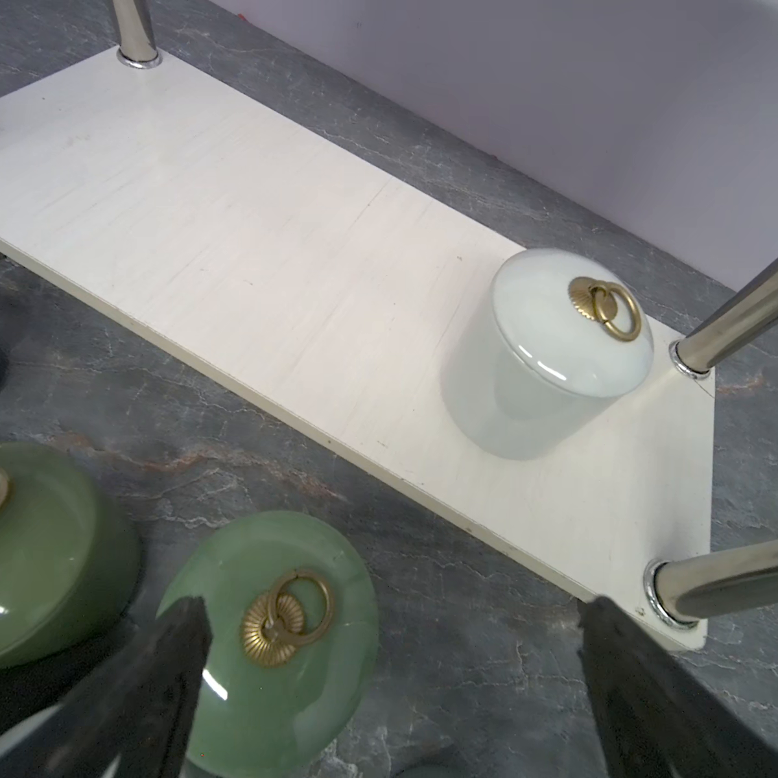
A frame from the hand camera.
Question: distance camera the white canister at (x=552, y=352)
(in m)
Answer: 0.172m

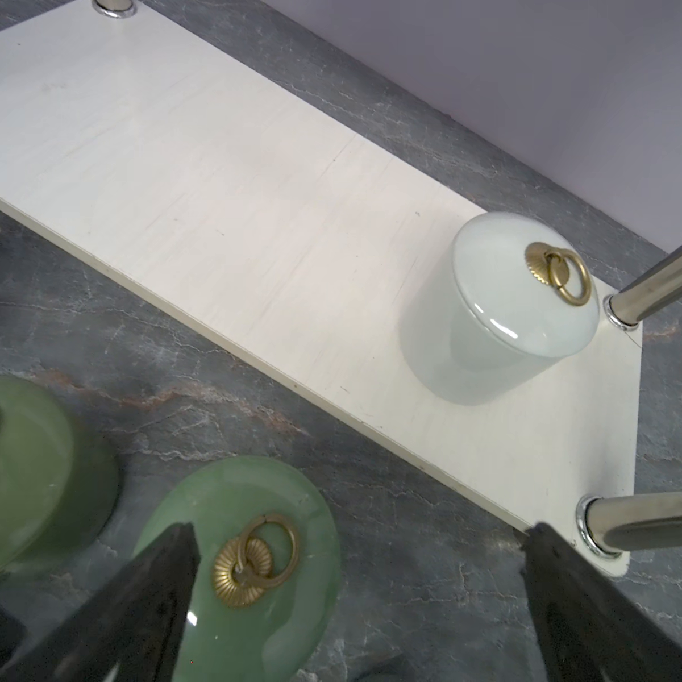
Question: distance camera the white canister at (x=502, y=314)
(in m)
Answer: 0.160m

